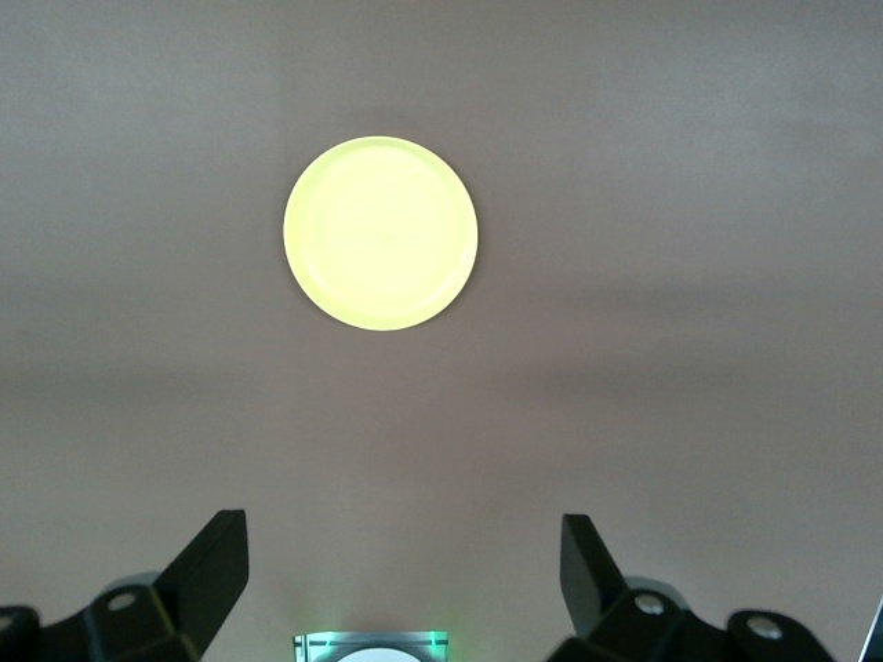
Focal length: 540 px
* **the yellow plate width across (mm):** 185
